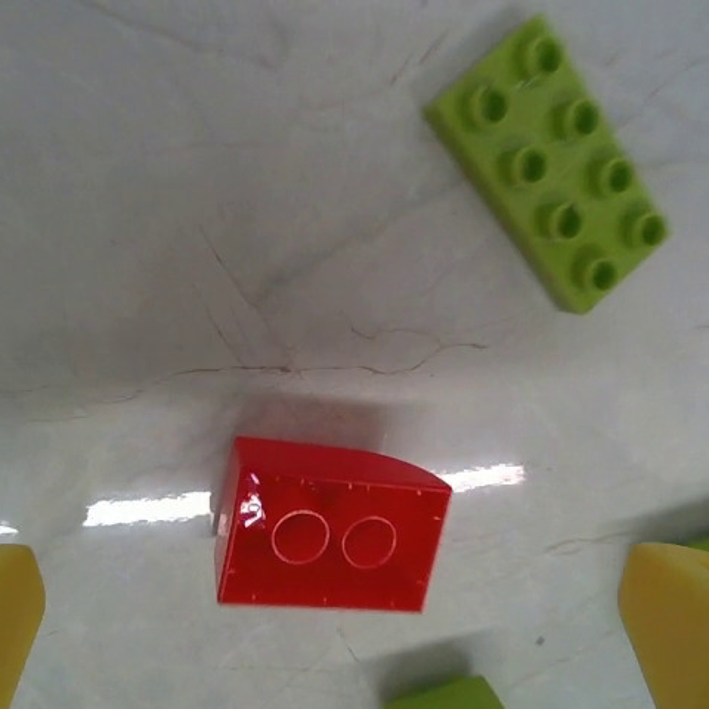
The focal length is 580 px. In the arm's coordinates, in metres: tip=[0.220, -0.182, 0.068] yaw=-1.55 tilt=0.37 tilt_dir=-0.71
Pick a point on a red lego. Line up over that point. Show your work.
Red lego: at (325, 528)
Going straight down, the gripper lands at: (292, 499)
Offset right in the picture ≈ 0.007 m
Offset up in the picture ≈ -0.007 m
Picture right, in the arm's axes = (cos(yaw), sin(yaw)) = (cos(-1.55), sin(-1.55)) = (0.021, -1.000)
Picture up, in the arm's axes = (-sin(yaw), cos(yaw)) = (1.000, 0.021)
Move = offset right * picture right + offset up * picture up = 0.007 * (0.021, -1.000) + (-0.007) * (1.000, 0.021) = (-0.007, -0.007) m
Goal = tip + move = (0.220, -0.182) + (-0.007, -0.007) = (0.213, -0.189) m
Length of the move = sqrt((-0.007)^2 + (-0.007)^2) = 0.010 m
Already lined up (within 0.02 m)? 0.010 < 0.02, so yes
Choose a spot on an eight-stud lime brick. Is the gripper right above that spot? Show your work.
Eight-stud lime brick: at (519, 121)
Going straight down, the gripper lands at: (292, 499)
Offset right in the picture ≈ 0.056 m
Offset up in the picture ≈ 0.080 m
Picture right, in the arm's axes = (cos(yaw), sin(yaw)) = (cos(-1.55), sin(-1.55)) = (0.021, -1.000)
Picture up, in the arm's axes = (-sin(yaw), cos(yaw)) = (1.000, 0.021)
Move = offset right * picture right + offset up * picture up = 0.056 * (0.021, -1.000) + 0.080 * (1.000, 0.021) = (0.081, -0.054) m
Goal = tip + move = (0.220, -0.182) + (0.081, -0.054) = (0.301, -0.236) m
Length of the move = sqrt(0.081^2 + (-0.054)^2) = 0.097 m
Lined up (within 0.02 m)? 0.097 >= 0.02, so no
